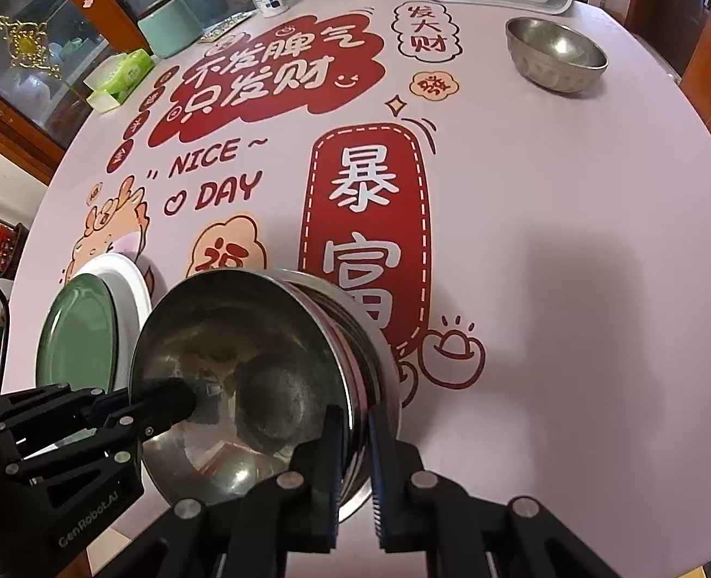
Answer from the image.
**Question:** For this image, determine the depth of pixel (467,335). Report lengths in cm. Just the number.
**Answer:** 20.4

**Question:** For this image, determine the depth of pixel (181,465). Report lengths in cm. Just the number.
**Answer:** 13.3

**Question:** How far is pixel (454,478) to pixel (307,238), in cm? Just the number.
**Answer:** 19.9

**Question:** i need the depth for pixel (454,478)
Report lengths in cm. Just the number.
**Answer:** 17.5

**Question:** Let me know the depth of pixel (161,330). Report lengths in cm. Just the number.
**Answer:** 14.3

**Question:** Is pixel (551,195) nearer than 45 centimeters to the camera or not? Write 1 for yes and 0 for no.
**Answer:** 1

